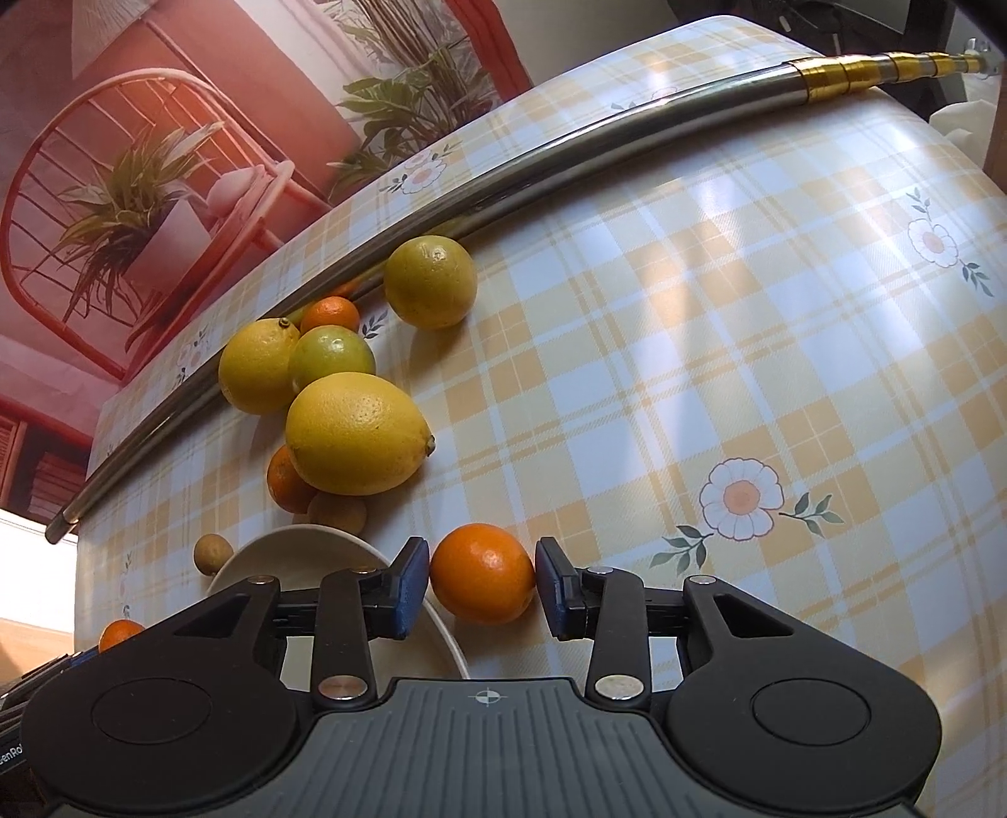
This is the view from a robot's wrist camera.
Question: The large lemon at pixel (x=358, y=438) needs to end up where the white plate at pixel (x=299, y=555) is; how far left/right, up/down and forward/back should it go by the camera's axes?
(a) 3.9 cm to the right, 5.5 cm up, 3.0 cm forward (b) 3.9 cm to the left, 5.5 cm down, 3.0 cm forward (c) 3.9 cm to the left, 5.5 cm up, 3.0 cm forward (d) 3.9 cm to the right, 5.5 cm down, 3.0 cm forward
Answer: b

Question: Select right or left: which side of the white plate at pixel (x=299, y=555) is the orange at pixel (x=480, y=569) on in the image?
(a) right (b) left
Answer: a

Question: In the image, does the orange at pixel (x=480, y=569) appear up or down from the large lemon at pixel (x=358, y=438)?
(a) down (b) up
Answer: a

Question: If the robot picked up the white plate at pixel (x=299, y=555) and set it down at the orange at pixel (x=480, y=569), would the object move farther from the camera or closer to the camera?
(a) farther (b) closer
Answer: b

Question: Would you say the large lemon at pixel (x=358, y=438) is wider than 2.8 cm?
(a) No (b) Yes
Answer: b

